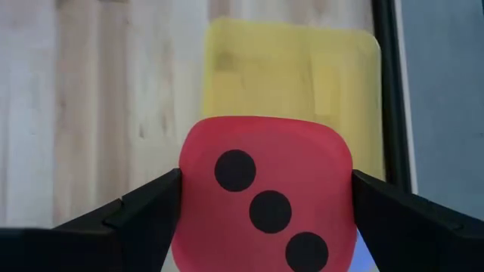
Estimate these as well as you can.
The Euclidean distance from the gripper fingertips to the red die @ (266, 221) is 19 mm.
